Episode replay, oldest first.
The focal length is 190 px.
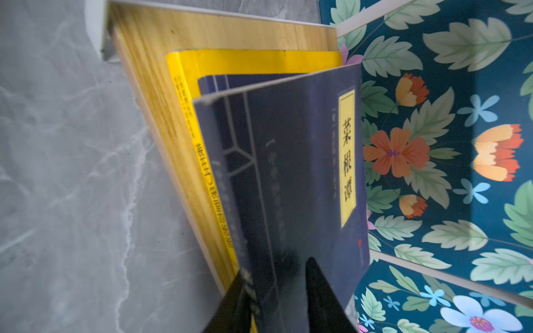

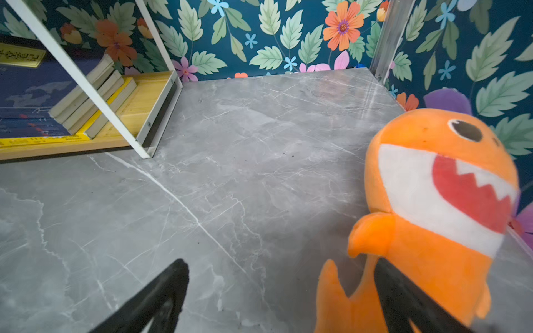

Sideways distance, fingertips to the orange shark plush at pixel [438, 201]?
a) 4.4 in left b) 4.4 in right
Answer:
b
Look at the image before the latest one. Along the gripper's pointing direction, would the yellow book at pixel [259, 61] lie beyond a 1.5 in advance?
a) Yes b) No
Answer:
a
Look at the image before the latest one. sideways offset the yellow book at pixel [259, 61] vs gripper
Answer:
0.4 in left
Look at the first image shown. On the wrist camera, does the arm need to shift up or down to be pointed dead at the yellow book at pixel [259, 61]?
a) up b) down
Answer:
a
